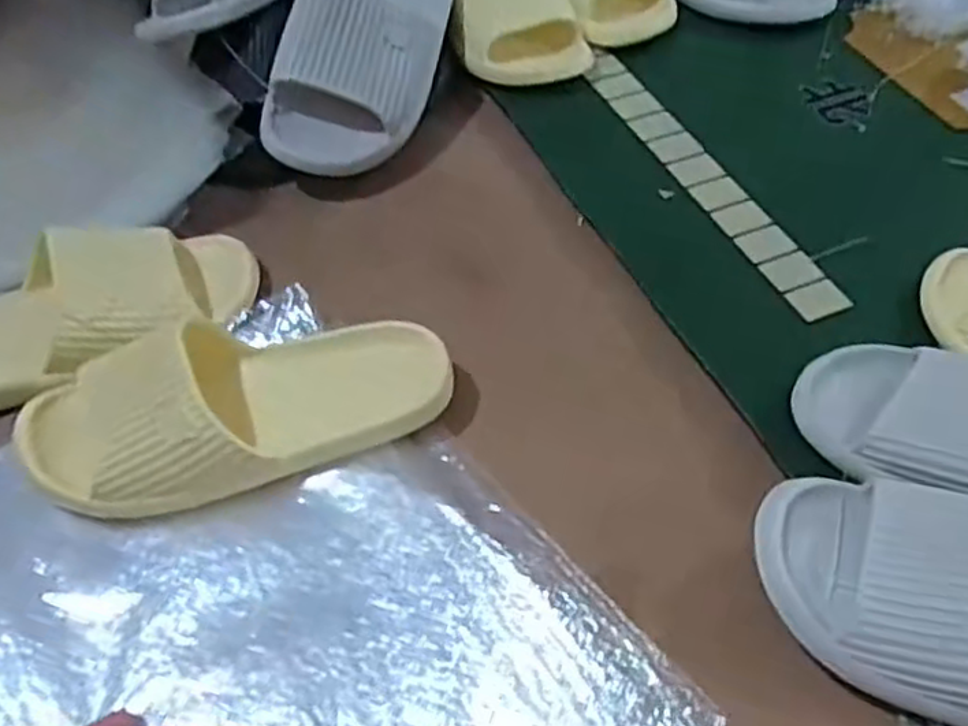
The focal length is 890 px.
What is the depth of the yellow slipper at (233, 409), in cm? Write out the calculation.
Edges: (27, 473), (436, 336)
Real size across the view ≈ 24.9 cm
Apparent size = sqrt((436 - 27)^2 + (473 - 336)^2) = 431 px
Distance = focal length * real size / apparent size = 890 * 24.9 / 431 = 51.4 cm
